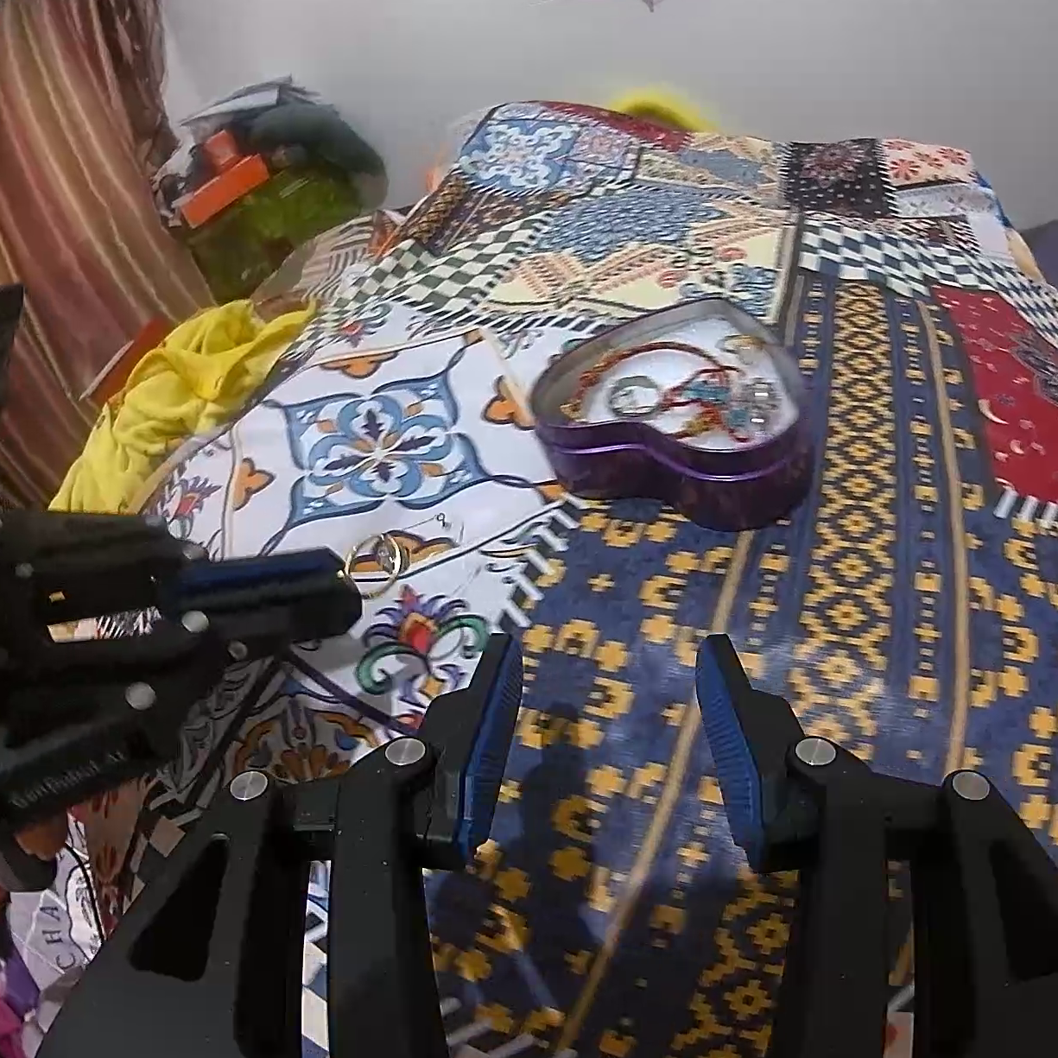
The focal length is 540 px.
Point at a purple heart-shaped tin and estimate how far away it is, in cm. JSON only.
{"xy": [706, 484], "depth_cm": 16.2}
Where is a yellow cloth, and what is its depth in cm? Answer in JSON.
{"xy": [154, 398], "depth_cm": 46.9}
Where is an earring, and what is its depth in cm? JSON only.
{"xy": [378, 558], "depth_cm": 19.0}
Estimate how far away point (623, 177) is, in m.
0.51
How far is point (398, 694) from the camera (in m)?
0.16
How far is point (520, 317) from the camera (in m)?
0.28
